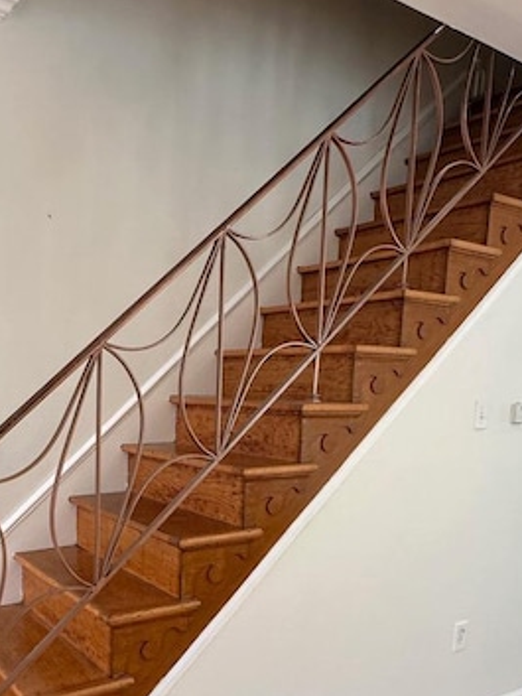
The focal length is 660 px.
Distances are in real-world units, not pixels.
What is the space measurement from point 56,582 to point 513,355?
2.00m

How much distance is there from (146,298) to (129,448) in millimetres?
936

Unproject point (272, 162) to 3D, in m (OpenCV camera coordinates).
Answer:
(0.03, -0.82, 3.37)

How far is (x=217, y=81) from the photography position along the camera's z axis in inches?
125

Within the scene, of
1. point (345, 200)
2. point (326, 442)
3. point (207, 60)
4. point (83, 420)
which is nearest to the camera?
point (326, 442)

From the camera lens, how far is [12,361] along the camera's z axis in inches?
98.1

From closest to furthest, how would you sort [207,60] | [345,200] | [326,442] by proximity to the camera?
1. [326,442]
2. [207,60]
3. [345,200]

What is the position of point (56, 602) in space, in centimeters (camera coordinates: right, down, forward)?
(-69, 85, 203)

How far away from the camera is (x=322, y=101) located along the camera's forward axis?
3.59 m

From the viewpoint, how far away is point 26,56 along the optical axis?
8.52ft

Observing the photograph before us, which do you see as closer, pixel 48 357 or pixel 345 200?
pixel 48 357

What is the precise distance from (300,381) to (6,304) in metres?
1.15

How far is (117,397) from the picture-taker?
9.13 feet

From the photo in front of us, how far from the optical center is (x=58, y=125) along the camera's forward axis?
2.67 m

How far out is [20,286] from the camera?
252 centimetres

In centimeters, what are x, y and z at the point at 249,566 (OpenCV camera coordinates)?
(-4, 70, 201)

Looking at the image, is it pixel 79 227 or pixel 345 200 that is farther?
pixel 345 200

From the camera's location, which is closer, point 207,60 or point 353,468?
point 353,468

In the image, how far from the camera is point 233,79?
10.6ft

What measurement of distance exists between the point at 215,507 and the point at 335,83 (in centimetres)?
240

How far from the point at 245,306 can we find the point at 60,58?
1262 mm

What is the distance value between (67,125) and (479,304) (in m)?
1.72

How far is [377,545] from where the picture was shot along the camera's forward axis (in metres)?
2.38
